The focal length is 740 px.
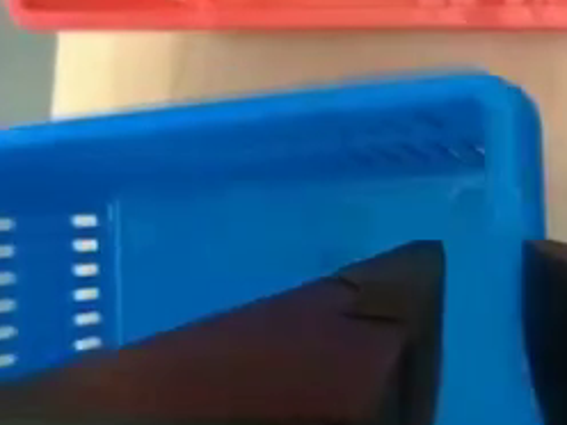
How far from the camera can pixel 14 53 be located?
1640 millimetres

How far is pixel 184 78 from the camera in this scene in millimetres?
413

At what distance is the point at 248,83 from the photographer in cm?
38.9

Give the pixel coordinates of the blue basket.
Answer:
[218, 243]

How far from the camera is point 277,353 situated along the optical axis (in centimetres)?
5.5

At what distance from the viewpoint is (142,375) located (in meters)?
0.051
